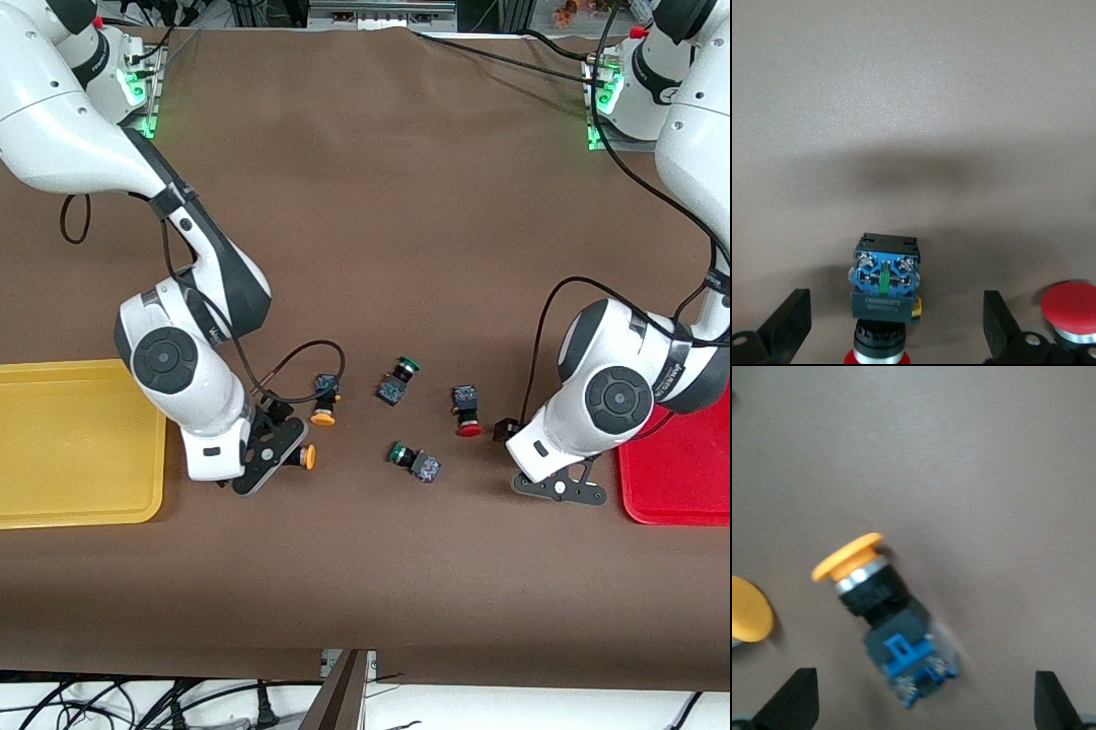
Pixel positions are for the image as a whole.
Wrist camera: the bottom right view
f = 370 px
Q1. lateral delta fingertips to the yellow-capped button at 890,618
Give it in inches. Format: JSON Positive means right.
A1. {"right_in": -0.7}

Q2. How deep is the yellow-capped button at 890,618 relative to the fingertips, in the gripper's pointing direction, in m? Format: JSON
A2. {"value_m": 0.006}

